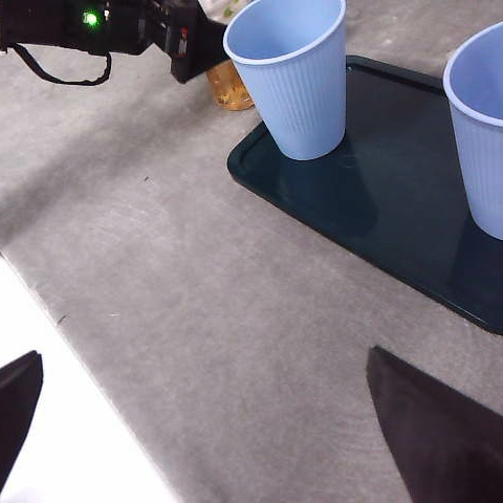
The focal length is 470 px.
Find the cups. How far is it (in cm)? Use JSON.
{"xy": [292, 79], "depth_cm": 31.2}
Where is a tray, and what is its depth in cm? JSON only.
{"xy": [385, 220], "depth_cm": 33.0}
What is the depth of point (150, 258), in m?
0.400
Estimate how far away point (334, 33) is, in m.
0.299
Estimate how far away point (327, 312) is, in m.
0.312
